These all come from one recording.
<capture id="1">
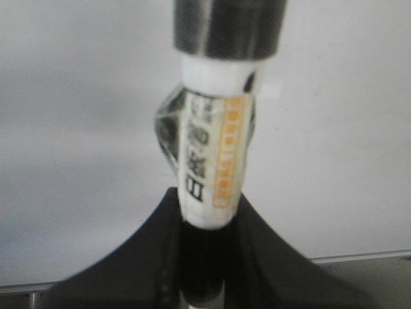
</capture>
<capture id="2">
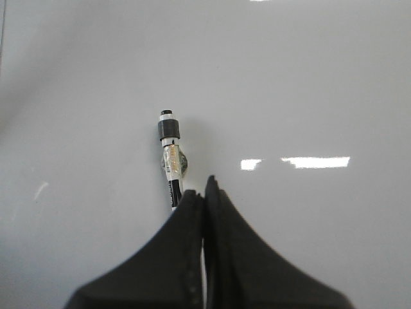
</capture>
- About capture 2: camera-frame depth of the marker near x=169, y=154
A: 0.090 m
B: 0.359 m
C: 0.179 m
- B
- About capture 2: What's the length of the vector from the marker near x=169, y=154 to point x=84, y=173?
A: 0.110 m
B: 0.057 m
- A
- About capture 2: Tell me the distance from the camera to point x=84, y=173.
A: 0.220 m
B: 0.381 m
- B
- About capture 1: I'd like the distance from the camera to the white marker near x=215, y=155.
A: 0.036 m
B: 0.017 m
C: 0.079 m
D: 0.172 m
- C
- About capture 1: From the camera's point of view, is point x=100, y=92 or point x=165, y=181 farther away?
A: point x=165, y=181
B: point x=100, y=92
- A
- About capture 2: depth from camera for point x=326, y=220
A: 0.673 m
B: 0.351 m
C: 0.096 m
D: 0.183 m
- B
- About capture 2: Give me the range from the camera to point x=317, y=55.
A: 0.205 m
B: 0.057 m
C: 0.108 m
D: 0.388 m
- D
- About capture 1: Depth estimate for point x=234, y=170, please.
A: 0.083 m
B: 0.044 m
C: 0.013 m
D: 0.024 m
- A
